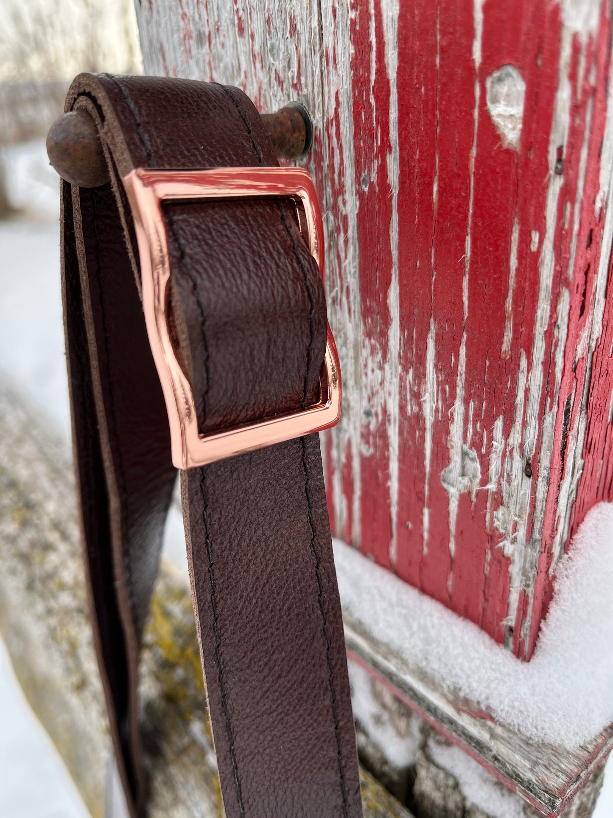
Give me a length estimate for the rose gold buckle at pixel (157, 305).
~5.6 cm
